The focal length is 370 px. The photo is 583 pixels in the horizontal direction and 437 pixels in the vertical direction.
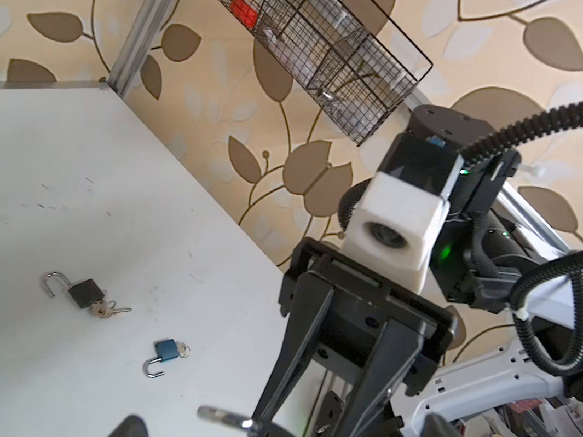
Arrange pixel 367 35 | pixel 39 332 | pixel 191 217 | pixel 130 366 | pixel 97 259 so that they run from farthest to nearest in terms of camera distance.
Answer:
pixel 191 217, pixel 367 35, pixel 97 259, pixel 130 366, pixel 39 332

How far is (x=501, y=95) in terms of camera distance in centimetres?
62.2

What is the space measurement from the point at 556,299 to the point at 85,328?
499 millimetres

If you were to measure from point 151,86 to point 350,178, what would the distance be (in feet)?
1.628

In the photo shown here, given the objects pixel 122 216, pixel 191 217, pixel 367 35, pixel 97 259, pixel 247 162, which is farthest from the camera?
pixel 247 162

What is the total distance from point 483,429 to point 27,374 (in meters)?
0.885

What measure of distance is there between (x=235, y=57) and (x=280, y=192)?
0.277 metres

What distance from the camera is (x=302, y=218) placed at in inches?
31.93

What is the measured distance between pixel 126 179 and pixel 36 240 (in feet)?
0.672

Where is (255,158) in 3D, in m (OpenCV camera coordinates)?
(-0.080, -0.122, 0.808)

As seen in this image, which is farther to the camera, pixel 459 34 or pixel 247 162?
pixel 247 162

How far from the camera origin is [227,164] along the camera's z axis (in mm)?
834

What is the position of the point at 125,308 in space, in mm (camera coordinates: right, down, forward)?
(-221, 112, 482)

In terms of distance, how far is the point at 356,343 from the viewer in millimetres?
225

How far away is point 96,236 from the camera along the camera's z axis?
1.739 feet

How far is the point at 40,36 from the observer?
625 mm

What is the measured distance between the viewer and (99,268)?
19.71 inches

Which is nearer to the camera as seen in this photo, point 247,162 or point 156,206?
point 156,206

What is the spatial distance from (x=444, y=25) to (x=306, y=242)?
56.1 cm

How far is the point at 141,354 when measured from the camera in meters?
0.461

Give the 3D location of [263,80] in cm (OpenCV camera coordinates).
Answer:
(-5.7, -26.5, 75.5)

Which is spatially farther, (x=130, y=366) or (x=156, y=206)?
(x=156, y=206)

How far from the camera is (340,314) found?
0.707 feet
